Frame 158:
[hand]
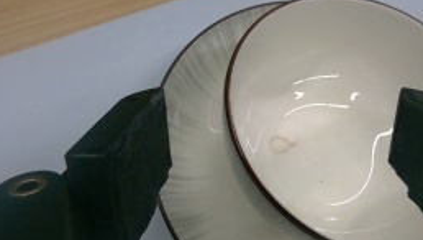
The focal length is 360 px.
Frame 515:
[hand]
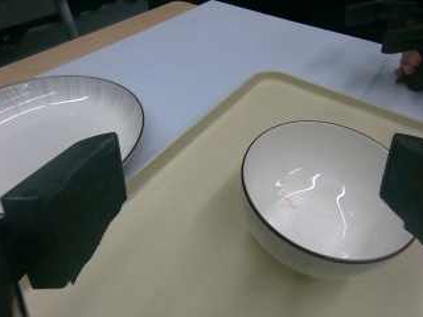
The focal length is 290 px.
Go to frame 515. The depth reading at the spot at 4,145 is 28.9 cm.
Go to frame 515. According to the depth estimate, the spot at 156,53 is 44.0 cm from the camera.
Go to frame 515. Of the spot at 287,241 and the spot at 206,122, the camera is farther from the spot at 206,122.
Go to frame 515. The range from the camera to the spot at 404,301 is 18.5 cm.
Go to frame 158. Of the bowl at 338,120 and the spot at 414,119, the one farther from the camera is the bowl at 338,120.
